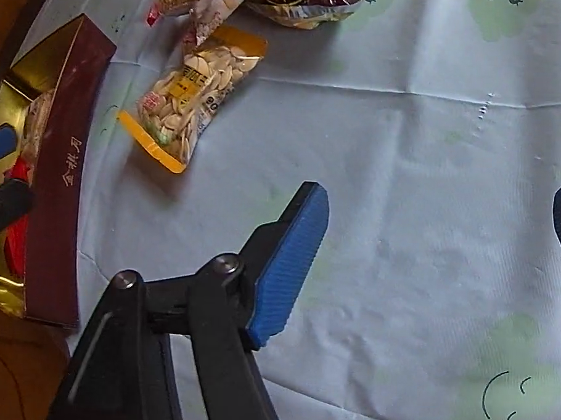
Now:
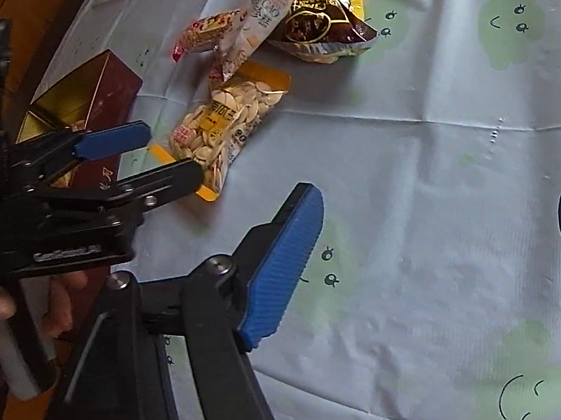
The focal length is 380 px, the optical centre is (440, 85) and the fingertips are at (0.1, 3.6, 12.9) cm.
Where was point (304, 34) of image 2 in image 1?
out of view
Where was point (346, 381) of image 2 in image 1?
[317, 373]
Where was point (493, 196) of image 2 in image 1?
[480, 177]
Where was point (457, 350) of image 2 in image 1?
[437, 342]
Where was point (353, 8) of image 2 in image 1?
out of view
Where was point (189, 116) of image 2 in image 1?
[160, 82]
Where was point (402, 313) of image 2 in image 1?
[379, 301]
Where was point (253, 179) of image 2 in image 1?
[224, 150]
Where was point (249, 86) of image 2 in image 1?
[224, 51]
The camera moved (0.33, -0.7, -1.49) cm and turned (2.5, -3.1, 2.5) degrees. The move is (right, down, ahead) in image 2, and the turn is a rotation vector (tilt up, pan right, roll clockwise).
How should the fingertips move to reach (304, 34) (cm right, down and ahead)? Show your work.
In image 1: out of view, so can't triangulate
Depth ≈ 22.5 cm
Right of the camera ≈ -8.5 cm
Down from the camera ≈ -3.2 cm
Offset = (right, down, depth) − fingertips = (-8.5, -3.2, 22.5) − (0.1, 3.6, 12.9) = (-8.6, -6.8, 9.6) cm
Between the fingers? no
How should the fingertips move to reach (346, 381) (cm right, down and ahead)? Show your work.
In image 1: (317, 373)
Lens distortion: too large to triangulate
Depth ≈ 14.4 cm
Right of the camera ≈ -4.7 cm
Down from the camera ≈ 14.9 cm
Offset = (right, down, depth) − fingertips = (-4.7, 14.9, 14.4) − (0.1, 3.6, 12.9) = (-4.8, 11.3, 1.5) cm
Between the fingers? no
